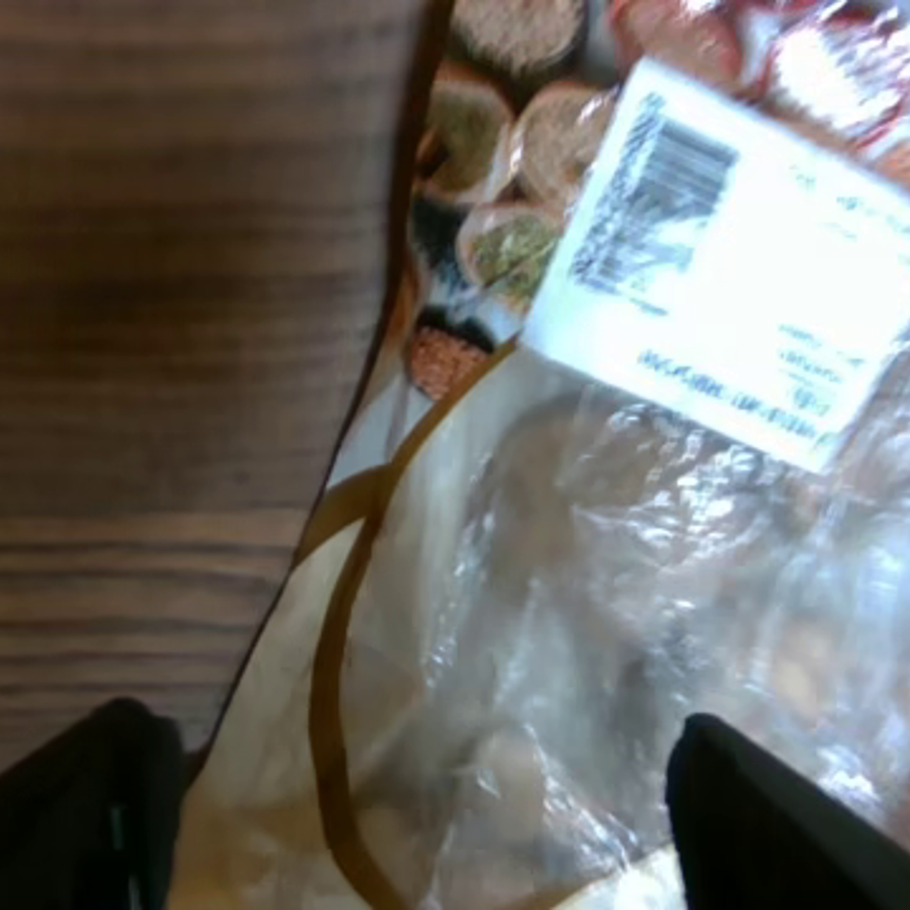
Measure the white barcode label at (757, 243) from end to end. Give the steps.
True span ≈ 3.8 cm
Edge pixels: (682, 413), (802, 142)
Apparent span = √((802 − 682)² + (413 − 142)²) = 296 px
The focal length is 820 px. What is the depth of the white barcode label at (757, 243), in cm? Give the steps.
Depth = focal length × true span / apparent span = 820 × 3.8 / 296 = 10.5 cm
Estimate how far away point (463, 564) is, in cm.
12.9
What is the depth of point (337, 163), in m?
0.13
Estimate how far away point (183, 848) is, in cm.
14.8
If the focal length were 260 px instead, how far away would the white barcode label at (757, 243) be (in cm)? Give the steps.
Depth = focal length × true span / apparent span = 260 × 3.8 / 296 = 3.3 cm
